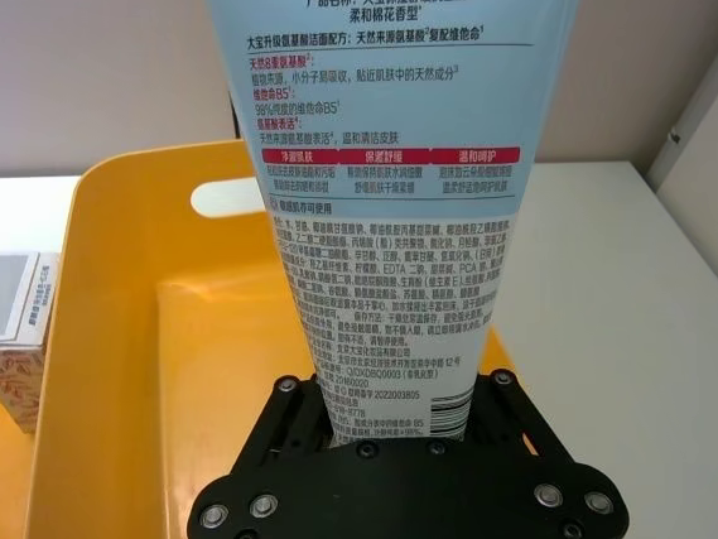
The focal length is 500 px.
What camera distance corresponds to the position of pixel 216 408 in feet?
1.073

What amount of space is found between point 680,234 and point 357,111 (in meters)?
0.516

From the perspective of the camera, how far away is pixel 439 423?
0.400 ft

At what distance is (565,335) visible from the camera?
392 millimetres

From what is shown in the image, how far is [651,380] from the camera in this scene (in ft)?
1.232

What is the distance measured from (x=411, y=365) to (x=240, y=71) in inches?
2.68

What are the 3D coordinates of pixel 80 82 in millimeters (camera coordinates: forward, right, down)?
(402, -221, -149)

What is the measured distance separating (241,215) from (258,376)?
0.117 m

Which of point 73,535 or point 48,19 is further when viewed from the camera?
point 48,19

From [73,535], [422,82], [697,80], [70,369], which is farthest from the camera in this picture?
[697,80]

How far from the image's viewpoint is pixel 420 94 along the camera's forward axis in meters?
0.076

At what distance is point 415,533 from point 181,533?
229 millimetres

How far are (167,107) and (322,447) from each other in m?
0.379

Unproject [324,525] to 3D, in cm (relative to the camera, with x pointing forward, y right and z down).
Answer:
(10.3, -0.7, 5.4)

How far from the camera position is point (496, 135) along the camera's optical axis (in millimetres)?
79

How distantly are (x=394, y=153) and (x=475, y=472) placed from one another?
0.075m

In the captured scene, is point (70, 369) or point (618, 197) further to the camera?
point (618, 197)

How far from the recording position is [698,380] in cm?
38.0

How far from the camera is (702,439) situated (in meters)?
0.347

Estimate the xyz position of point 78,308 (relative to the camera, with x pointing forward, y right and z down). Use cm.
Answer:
(25.3, -14.1, 2.0)

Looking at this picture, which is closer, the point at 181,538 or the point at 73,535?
the point at 73,535

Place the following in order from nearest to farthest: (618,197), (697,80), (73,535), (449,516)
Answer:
(449,516) < (73,535) < (697,80) < (618,197)

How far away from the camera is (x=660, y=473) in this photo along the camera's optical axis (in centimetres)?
32.9
